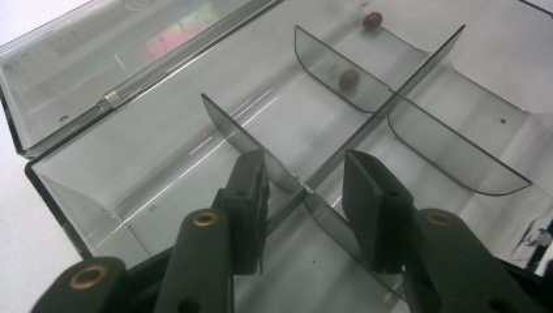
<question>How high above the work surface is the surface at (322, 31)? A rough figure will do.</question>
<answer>~0 millimeters.</answer>
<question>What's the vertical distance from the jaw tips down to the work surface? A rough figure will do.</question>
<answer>~16 millimeters.</answer>
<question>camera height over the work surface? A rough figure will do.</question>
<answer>~121 millimeters.</answer>
